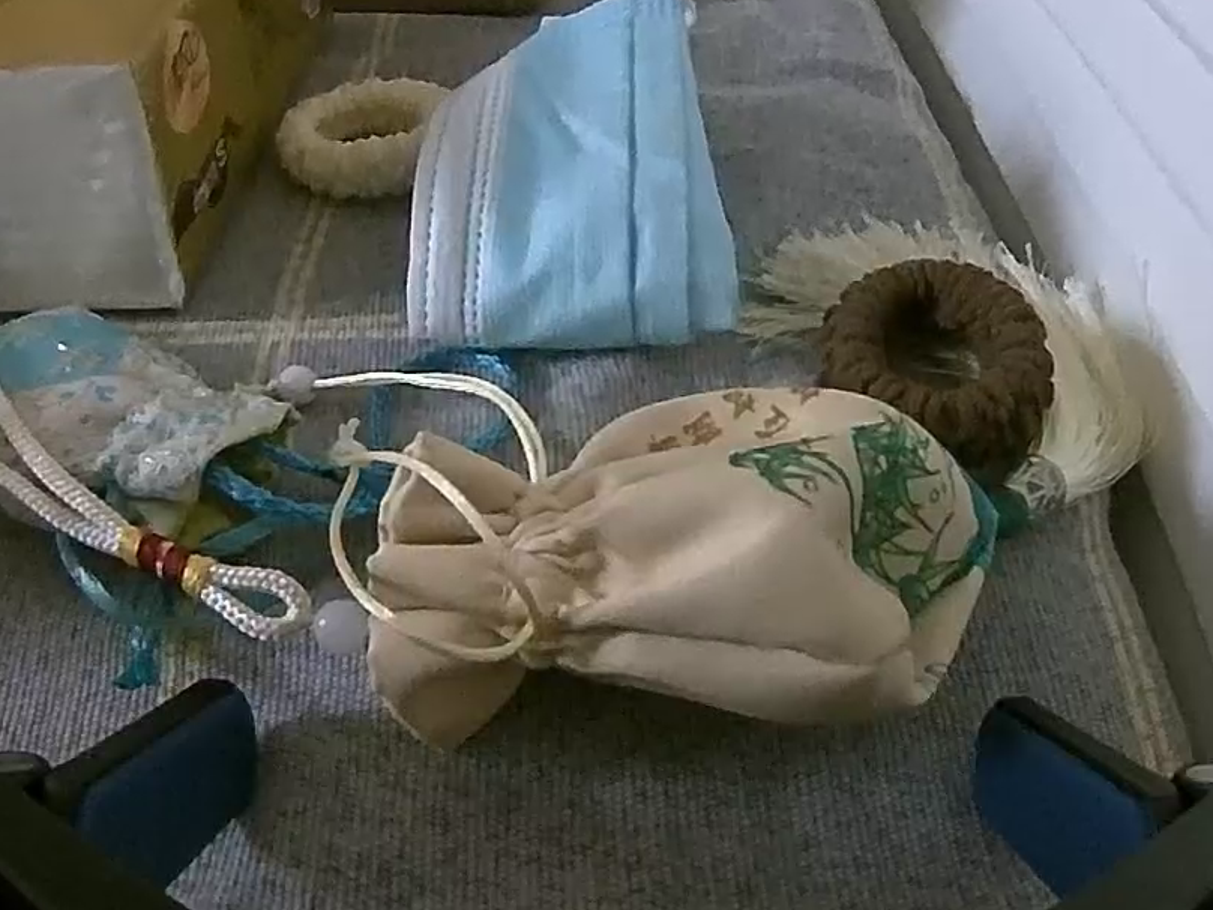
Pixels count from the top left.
Looking at the picture, what's the actual width of the blue face mask located at (569, 209) in cm? A rough figure will do.
=> 6
Let me know the depth of the dark brown hair scrunchie. Report lengths in cm. A rough figure will do.
=> 20
Which is more close to camera, the blue face mask located at (569, 209) or the beige drawstring pouch?
=> beige drawstring pouch
